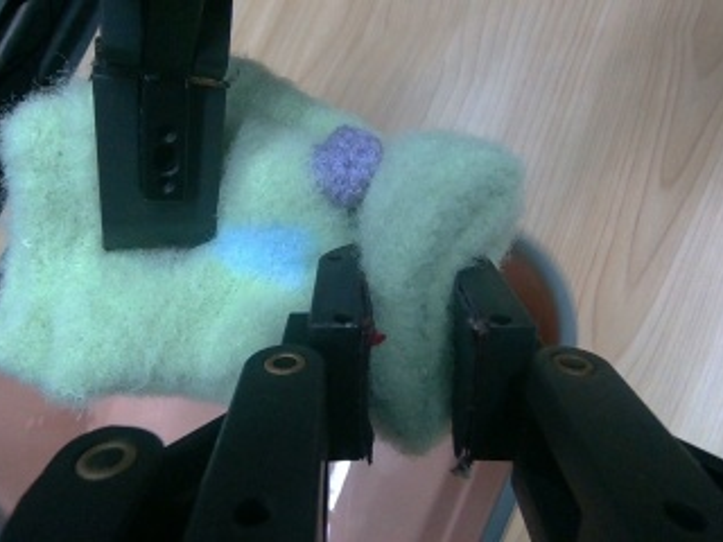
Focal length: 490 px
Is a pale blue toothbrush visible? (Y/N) N
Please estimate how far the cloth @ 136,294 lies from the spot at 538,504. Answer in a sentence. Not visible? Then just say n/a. A string stretched from the cloth @ 136,294 to the spot at 538,504 would measure 8.9 centimeters.
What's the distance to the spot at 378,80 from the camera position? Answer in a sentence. The range from the camera to the spot at 378,80 is 30.4 centimeters.
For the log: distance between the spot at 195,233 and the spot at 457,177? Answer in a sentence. The straight-line distance between the spot at 195,233 and the spot at 457,177 is 5.3 centimeters.
